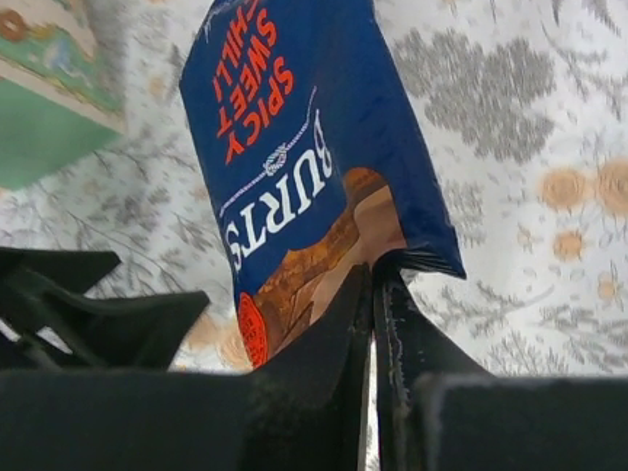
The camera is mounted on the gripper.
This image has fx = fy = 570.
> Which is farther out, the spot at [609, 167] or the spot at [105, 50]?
I think the spot at [105, 50].
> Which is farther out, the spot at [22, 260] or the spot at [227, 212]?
I think the spot at [22, 260].
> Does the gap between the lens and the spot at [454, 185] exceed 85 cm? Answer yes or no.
No.
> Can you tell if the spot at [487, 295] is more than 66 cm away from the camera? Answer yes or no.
No.
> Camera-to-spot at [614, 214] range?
Roughly 36.4 cm.
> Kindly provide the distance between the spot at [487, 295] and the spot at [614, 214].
That's roughly 10.2 cm.
